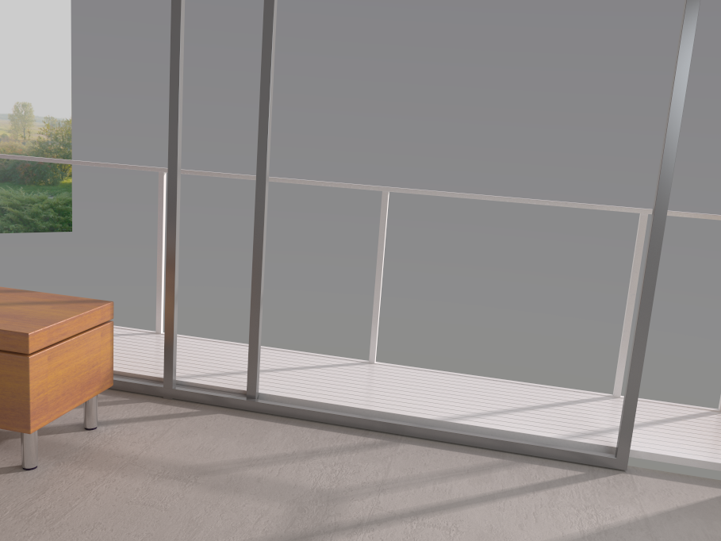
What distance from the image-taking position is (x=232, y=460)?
2.88m

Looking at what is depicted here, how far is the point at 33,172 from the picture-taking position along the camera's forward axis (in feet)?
72.3

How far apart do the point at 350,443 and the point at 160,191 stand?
1957 mm

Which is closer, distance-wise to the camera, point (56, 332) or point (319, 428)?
point (56, 332)

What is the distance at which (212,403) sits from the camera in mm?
3420

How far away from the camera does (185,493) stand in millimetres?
2586

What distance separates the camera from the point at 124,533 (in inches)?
90.8

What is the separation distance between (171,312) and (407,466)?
1346mm

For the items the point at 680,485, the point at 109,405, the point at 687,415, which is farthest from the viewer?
the point at 687,415

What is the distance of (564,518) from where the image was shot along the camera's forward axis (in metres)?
2.63

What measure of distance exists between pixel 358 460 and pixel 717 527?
1.39 m

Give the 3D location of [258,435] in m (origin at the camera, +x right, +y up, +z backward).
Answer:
(-0.46, -0.74, -3.13)

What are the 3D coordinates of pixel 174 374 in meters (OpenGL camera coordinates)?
(-0.92, -0.52, -3.46)

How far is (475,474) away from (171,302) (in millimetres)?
1617

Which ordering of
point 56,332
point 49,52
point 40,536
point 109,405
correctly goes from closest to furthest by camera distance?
point 40,536, point 56,332, point 109,405, point 49,52

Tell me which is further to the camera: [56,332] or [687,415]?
[687,415]

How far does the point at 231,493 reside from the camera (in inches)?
103

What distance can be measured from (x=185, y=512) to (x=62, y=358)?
784mm

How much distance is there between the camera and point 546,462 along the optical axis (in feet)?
10.2

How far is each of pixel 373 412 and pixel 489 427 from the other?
0.54 metres

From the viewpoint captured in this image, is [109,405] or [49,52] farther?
[49,52]

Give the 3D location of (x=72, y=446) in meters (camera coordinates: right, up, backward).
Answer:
(-1.19, -0.73, -2.89)

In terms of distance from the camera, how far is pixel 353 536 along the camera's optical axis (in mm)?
2394
